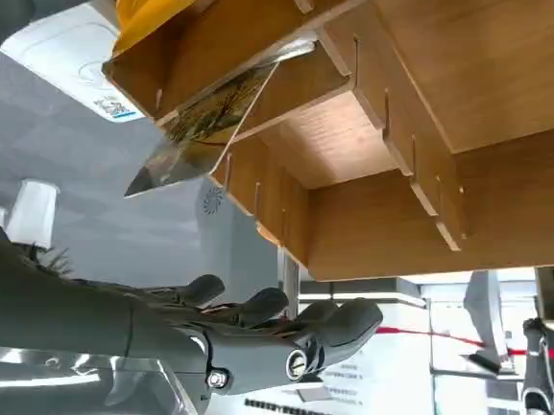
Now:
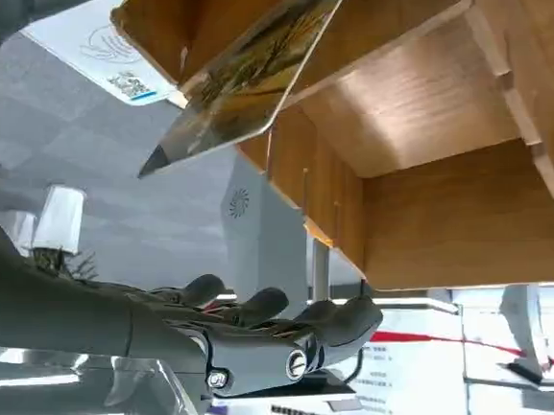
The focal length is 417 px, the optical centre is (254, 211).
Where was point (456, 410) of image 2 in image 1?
[423, 401]
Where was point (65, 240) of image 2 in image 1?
[38, 234]
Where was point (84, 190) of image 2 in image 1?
[56, 185]
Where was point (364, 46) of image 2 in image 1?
[289, 104]
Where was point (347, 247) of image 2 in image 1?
[292, 247]
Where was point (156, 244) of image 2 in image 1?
[130, 240]
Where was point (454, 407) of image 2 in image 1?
[422, 398]
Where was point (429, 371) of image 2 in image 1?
[398, 363]
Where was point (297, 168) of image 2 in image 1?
[251, 182]
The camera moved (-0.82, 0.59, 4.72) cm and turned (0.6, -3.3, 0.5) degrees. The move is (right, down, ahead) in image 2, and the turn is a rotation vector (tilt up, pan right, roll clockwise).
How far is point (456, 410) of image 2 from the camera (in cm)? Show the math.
In image 1: (423, 401)
Lens distortion: small
Without the rotation = (423, 401) rotated by (-0.6, 3.3, -0.5) degrees = (454, 410)
Disparity in x = 454 - 456 = -2 px, too small to triangulate
Depth ≈ 471.3 cm
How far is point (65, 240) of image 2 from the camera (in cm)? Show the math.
In image 1: (38, 234)
Lens distortion: small
Without the rotation = (38, 234) rotated by (-0.6, 3.3, -0.5) degrees = (68, 239)
Disparity in x = 68 - 65 = 3 px, too small to triangulate
Depth ≈ 294.9 cm
